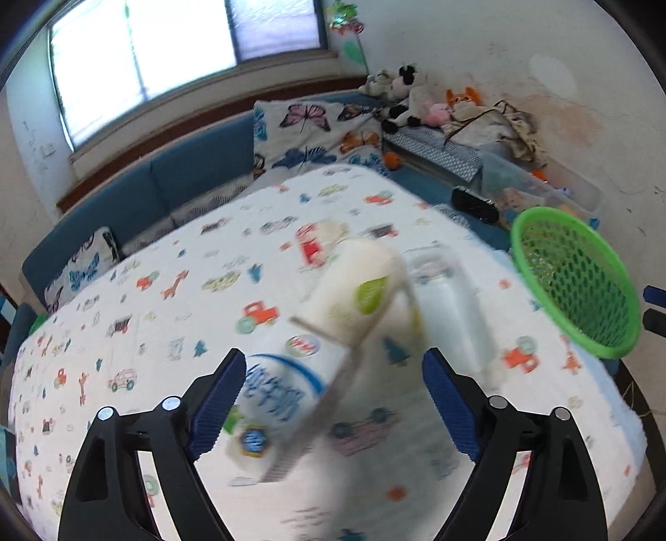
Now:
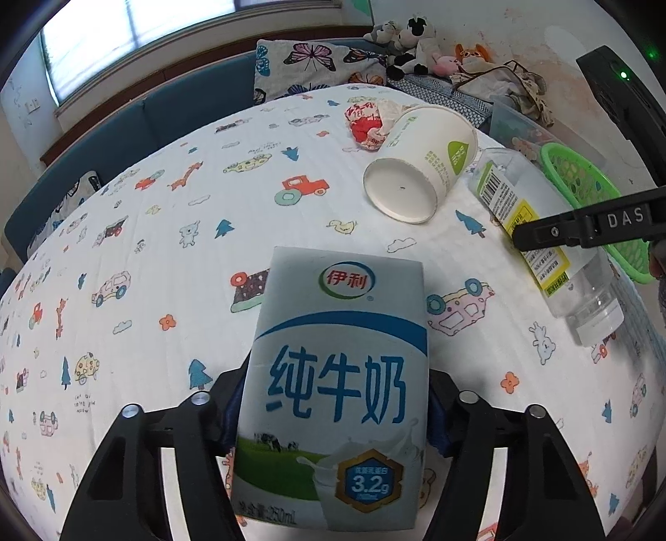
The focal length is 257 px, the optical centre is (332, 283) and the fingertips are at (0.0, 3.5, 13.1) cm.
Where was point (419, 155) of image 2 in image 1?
[323, 313]
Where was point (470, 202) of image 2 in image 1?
[404, 320]
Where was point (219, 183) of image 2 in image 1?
[199, 301]
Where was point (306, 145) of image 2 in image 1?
[269, 262]
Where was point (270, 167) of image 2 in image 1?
[237, 289]
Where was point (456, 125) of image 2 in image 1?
[372, 259]
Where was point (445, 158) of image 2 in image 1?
[351, 307]
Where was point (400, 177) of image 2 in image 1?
[308, 332]
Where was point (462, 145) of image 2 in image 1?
[376, 283]
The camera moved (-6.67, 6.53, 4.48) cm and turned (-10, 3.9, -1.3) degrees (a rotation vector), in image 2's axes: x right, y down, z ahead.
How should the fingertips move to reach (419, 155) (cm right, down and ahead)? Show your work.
Match in image 1: (323, 313)
Lens distortion: too large to triangulate
Depth by eye ≈ 13.1 cm
Right of the camera ≈ 5.1 cm
Down from the camera ≈ -7.5 cm
Offset = (right, down, depth) - fingertips = (5.1, -7.5, 13.1) - (0.0, 3.5, 13.1) = (5.1, -11.0, 0.0) cm
Between the fingers? no
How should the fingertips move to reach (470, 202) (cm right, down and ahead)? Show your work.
Match in image 1: (404, 320)
Lens distortion: too large to triangulate
Depth by eye ≈ 18.3 cm
Right of the camera ≈ 11.5 cm
Down from the camera ≈ -6.7 cm
Offset = (right, down, depth) - fingertips = (11.5, -6.7, 18.3) - (0.0, 3.5, 13.1) = (11.5, -10.2, 5.2) cm
Between the fingers? no
